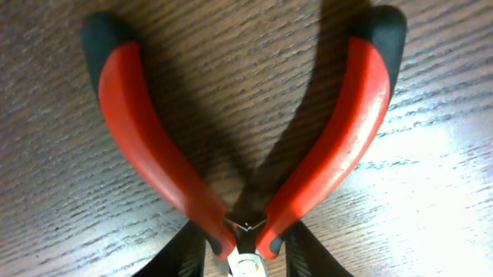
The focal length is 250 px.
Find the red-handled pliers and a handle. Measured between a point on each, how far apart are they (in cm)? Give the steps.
Red-handled pliers: pixel (110, 45), depth ≈ 6.1 cm
Handle: pixel (165, 168), depth ≈ 7.1 cm
Offset across the image ≈ 3.4 cm
Depth offset = 7.1 - 6.1 = 1.0 cm
Straight-line distance = √(offset across the image² + depth offset²) = √(3.4² + 1.0²) = 3.5 cm
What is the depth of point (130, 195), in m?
0.090
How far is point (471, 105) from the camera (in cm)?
7.6
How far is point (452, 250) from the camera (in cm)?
10.1
